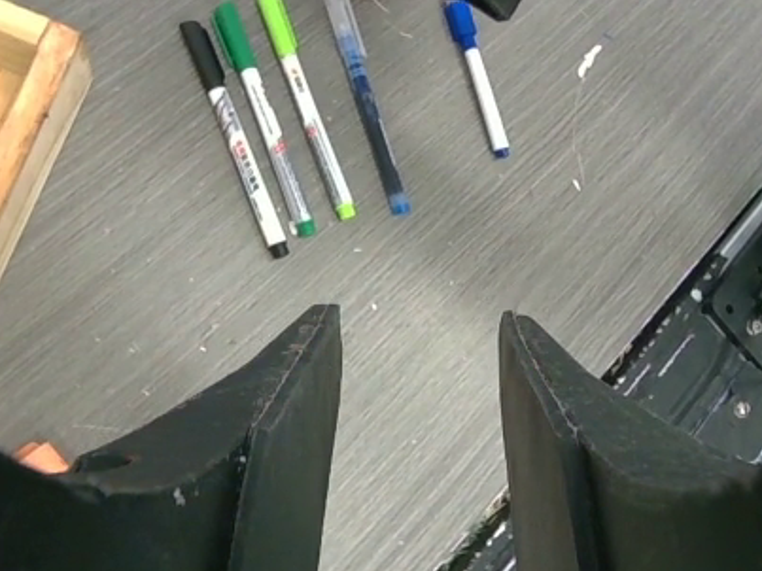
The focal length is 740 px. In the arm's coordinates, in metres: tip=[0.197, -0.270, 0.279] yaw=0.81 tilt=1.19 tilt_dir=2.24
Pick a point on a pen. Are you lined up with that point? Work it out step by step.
Pen: pixel (273, 12)
Spot straight below the gripper: (256, 400)
Offset right in the picture ≈ -0.008 m (measured in the arm's xy plane; from this camera angle, the point appears right of the landing spot)
Offset up in the picture ≈ 0.217 m
Picture right, in the arm's axes = (cos(yaw), sin(yaw)) = (cos(0.81), sin(0.81)) = (0.689, 0.724)
Picture up, in the arm's axes = (-sin(yaw), cos(yaw)) = (-0.724, 0.689)
Move = offset right × picture right + offset up × picture up = -0.008 × (0.689, 0.724) + 0.217 × (-0.724, 0.689) = (-0.163, 0.144) m
Target = tip + move = (0.197, -0.270) + (-0.163, 0.144) = (0.034, -0.126) m
Distance to move = √((-0.163)² + 0.144²) = 0.217 m
Lined up (within 0.02 m)? 0.217 ≥ 0.02, so no
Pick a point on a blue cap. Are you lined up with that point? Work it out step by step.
Blue cap: pixel (467, 25)
Spot straight below the gripper: (256, 400)
Offset right in the picture ≈ 0.113 m
Offset up in the picture ≈ 0.234 m
Picture right, in the arm's axes = (cos(yaw), sin(yaw)) = (cos(0.81), sin(0.81)) = (0.689, 0.724)
Picture up, in the arm's axes = (-sin(yaw), cos(yaw)) = (-0.724, 0.689)
Move = offset right × picture right + offset up × picture up = 0.113 × (0.689, 0.724) + 0.234 × (-0.724, 0.689) = (-0.092, 0.243) m
Target = tip + move = (0.197, -0.270) + (-0.092, 0.243) = (0.105, -0.027) m
Distance to move = √((-0.092)² + 0.243²) = 0.260 m
Lined up (within 0.02 m)? 0.260 ≥ 0.02, so no
